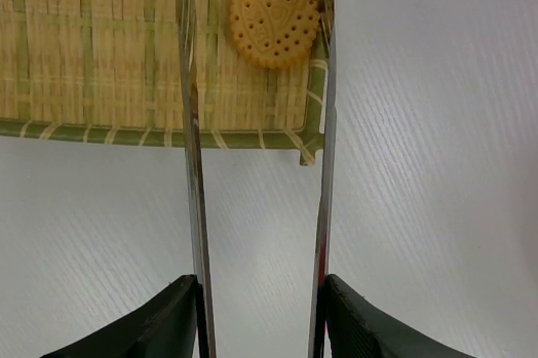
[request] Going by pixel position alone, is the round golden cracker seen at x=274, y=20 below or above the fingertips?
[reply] above
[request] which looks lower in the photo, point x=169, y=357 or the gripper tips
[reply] point x=169, y=357
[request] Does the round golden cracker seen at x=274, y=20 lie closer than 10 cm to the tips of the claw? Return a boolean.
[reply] false
